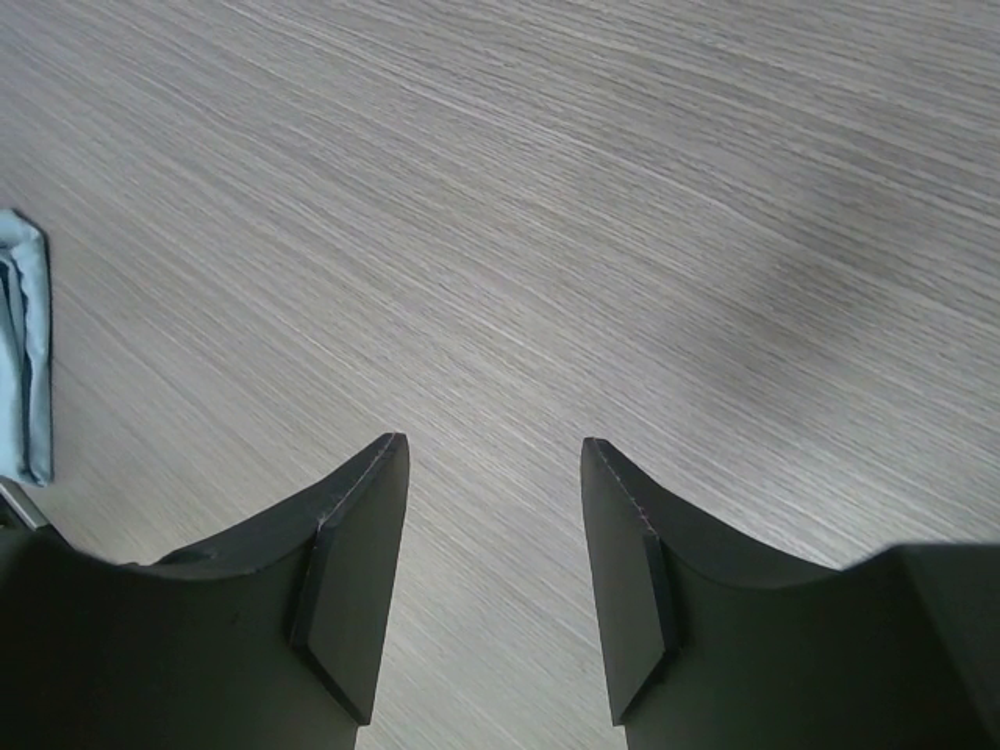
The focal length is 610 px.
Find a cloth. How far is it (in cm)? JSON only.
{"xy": [25, 311], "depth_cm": 52.6}
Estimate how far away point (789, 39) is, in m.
0.235
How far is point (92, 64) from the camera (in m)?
0.449
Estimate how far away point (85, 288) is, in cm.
49.3
